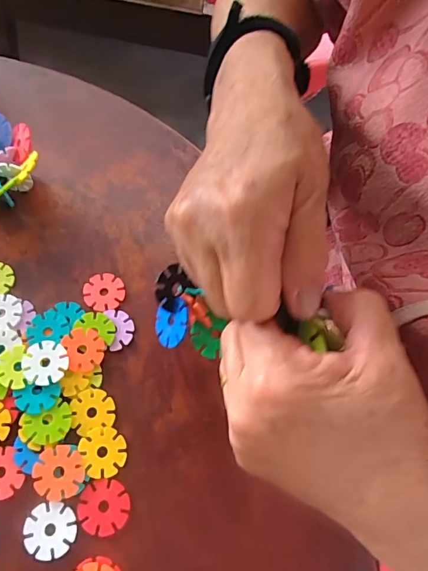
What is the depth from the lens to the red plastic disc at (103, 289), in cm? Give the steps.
Edge pixels: (82, 292), (125, 292)
True size across the line of sight ≈ 3.4 cm
Size in the image = 125 - 82 = 43 px
Focal length ≈ 430 px
Distance = focal length * true size / size in the image = 430 * 3.4 / 43 = 34.0 cm
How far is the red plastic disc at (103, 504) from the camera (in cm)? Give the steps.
Edge pixels: (103, 479), (103, 537)
True size across the line of sight ≈ 3.7 cm
Size in the image = 537 - 479 = 58 px
Distance = focal length * true size / size in the image = 430 * 3.7 / 58 = 27.4 cm
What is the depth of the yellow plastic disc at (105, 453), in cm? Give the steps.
Edge pixels: (101, 426), (101, 479)
True size across the line of sight ≈ 3.5 cm
Size in the image = 479 - 426 = 53 px
Distance = focal length * true size / size in the image = 430 * 3.5 / 53 = 28.4 cm
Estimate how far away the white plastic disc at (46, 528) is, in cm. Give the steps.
Edge pixels: (50, 501), (50, 561)
True size across the line of sight ≈ 3.7 cm
Size in the image = 561 - 501 = 60 px
Distance = focal length * true size / size in the image = 430 * 3.7 / 60 = 26.5 cm
